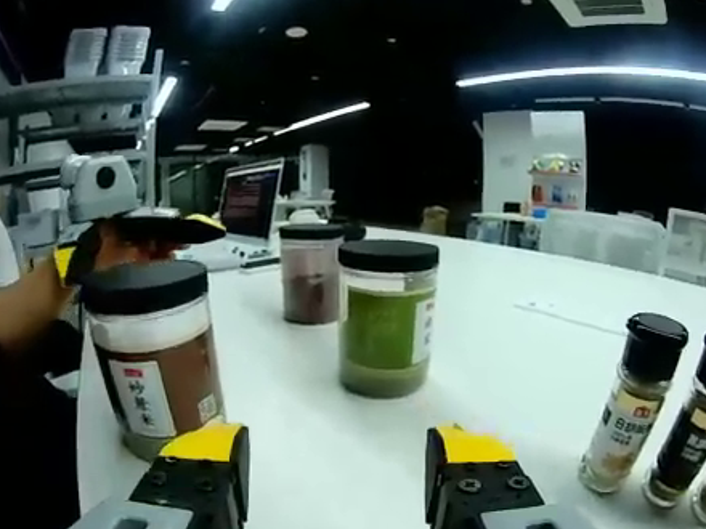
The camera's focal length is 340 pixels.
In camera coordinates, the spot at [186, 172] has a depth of 514.8 cm.
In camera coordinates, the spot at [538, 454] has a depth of 18.2 cm.
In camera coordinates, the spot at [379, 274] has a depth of 24.5 cm.
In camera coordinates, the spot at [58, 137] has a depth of 219.9 cm.
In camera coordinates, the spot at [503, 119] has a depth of 496.6 cm.
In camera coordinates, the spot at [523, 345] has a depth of 35.3 cm.
